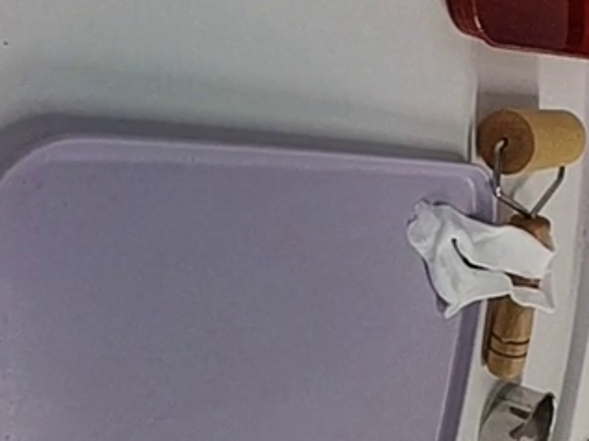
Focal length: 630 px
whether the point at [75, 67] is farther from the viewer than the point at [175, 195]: No
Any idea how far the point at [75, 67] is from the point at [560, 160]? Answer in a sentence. The distance from the point at [75, 67] to the point at [560, 160] is 12.6 inches.
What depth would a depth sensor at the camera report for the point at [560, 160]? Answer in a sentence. Looking through the camera, the point at [560, 160] is about 15.6 inches away.
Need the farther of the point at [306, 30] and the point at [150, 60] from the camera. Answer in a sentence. When the point at [306, 30] and the point at [150, 60] are compared by camera distance, the farther is the point at [306, 30].
